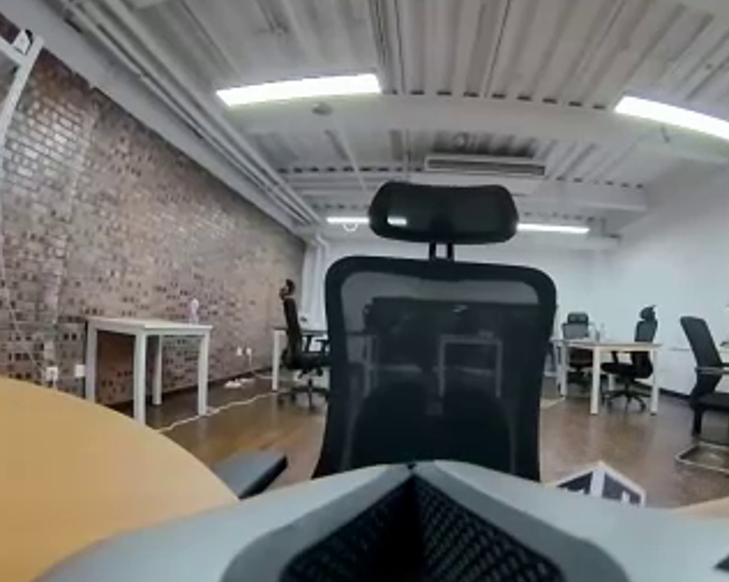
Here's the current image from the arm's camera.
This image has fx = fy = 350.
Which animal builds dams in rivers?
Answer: Beavers build dams in rivers.
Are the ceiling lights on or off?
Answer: On
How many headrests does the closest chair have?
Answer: The closest chair has one headrest.
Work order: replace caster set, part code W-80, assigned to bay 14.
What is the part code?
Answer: The part code is W-80.
Depth reading at the chair at (444, 338), in m?
Answer: 0.71 m
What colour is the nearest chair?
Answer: Black
